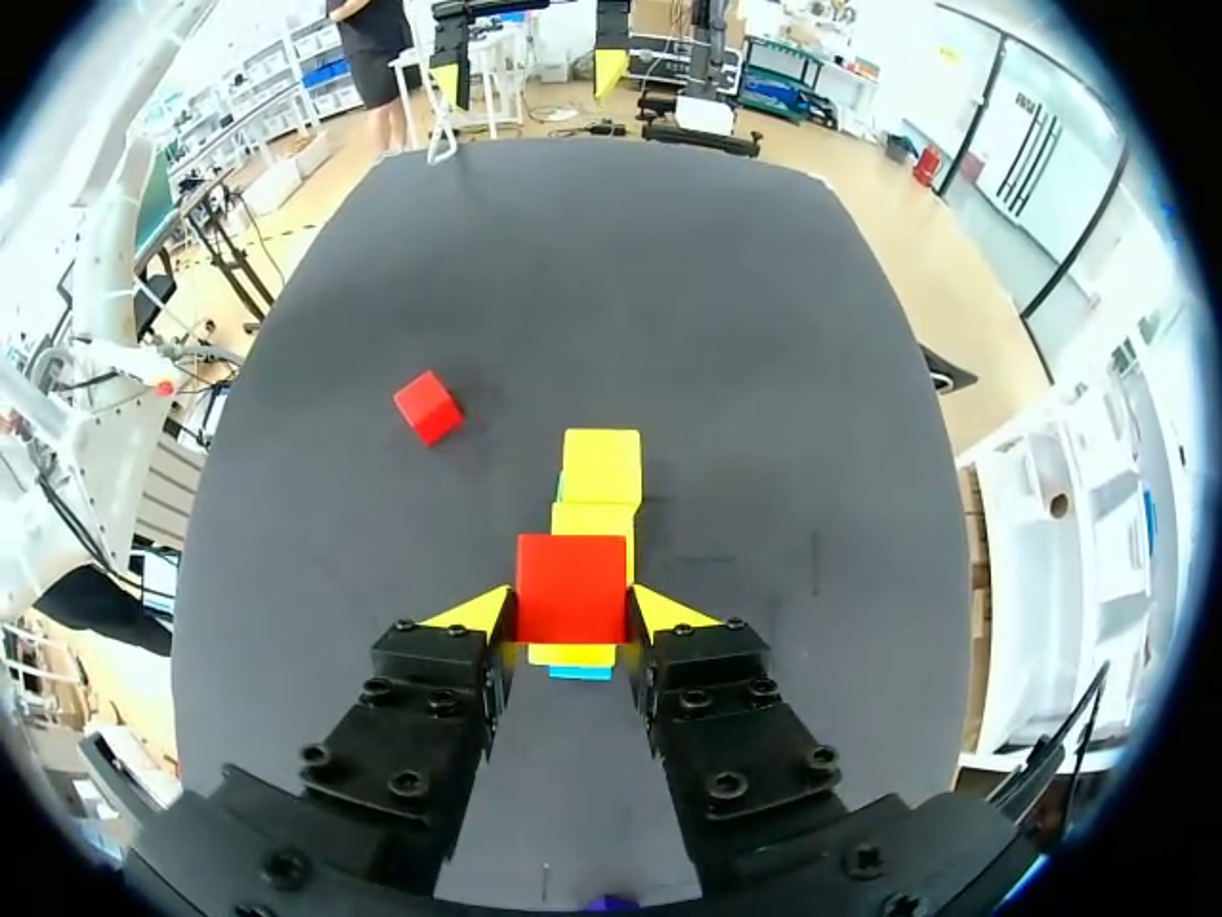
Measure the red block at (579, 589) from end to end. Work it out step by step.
Physical span ≈ 3.0 cm
Edge pixels: (516, 589), (625, 589)
Span in the image = 625 - 516 = 109 px
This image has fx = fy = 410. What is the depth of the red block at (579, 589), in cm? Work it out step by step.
Depth = focal length × physical span / span in the image = 410 × 3.0 / 109 = 11.3 cm
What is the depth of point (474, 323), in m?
0.29
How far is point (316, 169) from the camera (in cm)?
201.0
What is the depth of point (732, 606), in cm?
20.9
